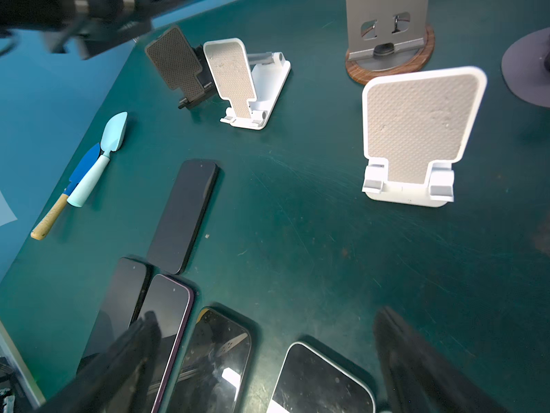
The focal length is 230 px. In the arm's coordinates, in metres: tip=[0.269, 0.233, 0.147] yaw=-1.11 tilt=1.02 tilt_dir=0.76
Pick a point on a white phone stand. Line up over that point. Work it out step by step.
White phone stand: pixel (250, 88)
Going straight down, the gripper lands at: (326, 319)
Offset right in the image ≈ -0.051 m
Offset up in the image ≈ 0.241 m
Image right, in the arm's axes = (cos(yaw), sin(yaw)) = (cos(-1.11), sin(-1.11)) = (0.445, -0.896)
Image up, in the arm's axes = (-sin(yaw), cos(yaw)) = (0.896, 0.445)
Move = offset right × image right + offset up × image up = -0.051 × (0.445, -0.896) + 0.241 × (0.896, 0.445) = (0.193, 0.153) m
Goal = tip + move = (0.269, 0.233) + (0.193, 0.153) = (0.462, 0.386) m
Length of the move = √(0.193² + 0.153²) = 0.246 m
Lined up before moving (within 0.02 m)? 0.246 ≥ 0.02, so no
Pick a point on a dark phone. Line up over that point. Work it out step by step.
Dark phone: pixel (210, 379)
Going straight down, the gripper lands at: (326, 319)
Offset right in the image ≈ -0.116 m
Offset up in the image ≈ -0.046 m
Image right, in the arm's axes = (cos(yaw), sin(yaw)) = (cos(-1.11), sin(-1.11)) = (0.445, -0.896)
Image up, in the arm's axes = (-sin(yaw), cos(yaw)) = (0.896, 0.445)
Move = offset right × image right + offset up × image up = -0.116 × (0.445, -0.896) + (-0.046) × (0.896, 0.445) = (-0.093, 0.083) m
Goal = tip + move = (0.269, 0.233) + (-0.093, 0.083) = (0.176, 0.316) m
Length of the move = √((-0.093)² + 0.083²) = 0.125 m
Lined up before moving (within 0.02 m)? 0.125 ≥ 0.02, so no
